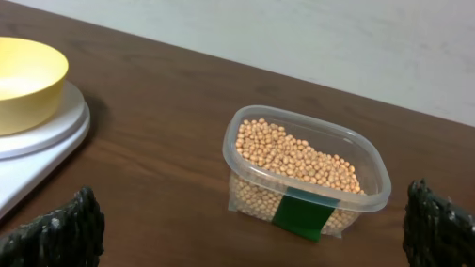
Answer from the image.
[request] Someone directly behind the camera, looking where it looks, wants to face the white scale at 1,164. Should they turn right or left?
[reply] Left
[request] If a hand at the photo's centre retreats from the pale-yellow bowl at 7,70, does it go left or right?
[reply] Right
